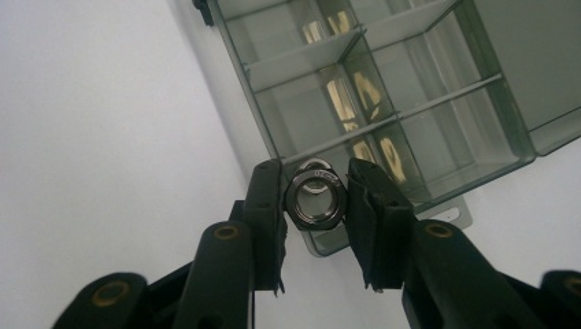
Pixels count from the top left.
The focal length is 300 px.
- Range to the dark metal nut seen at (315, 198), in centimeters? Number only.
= 8.9
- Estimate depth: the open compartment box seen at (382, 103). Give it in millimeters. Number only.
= 158
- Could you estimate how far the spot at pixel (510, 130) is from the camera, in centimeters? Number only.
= 16.2
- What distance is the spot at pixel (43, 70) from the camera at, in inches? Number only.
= 6.6
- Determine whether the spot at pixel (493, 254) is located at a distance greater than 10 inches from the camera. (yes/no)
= No.
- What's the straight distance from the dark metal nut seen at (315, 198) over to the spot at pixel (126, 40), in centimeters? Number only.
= 16.0
